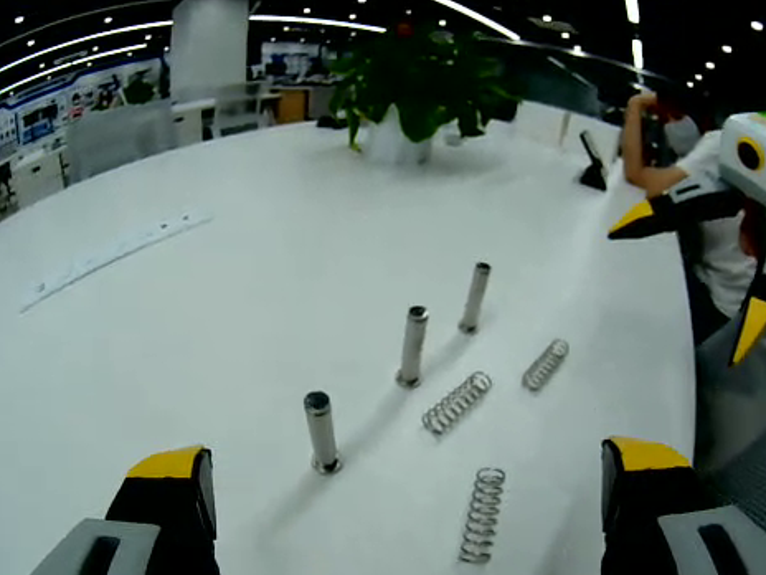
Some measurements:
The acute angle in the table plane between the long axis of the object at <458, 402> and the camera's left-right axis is 41 degrees.
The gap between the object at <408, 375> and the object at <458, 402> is 21 millimetres.
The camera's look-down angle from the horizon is 35 degrees.
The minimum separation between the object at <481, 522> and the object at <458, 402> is 33 millimetres.
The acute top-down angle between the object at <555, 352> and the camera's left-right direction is 42 degrees.
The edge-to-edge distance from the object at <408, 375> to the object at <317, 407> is 69 millimetres.
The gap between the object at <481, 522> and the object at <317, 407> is 71 millimetres.
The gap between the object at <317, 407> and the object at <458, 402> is 55 millimetres.
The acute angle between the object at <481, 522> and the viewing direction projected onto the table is 17 degrees.
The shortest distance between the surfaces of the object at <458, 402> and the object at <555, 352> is 24 millimetres.
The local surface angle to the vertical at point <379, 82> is 3 degrees.
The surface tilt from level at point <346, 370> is 0 degrees.
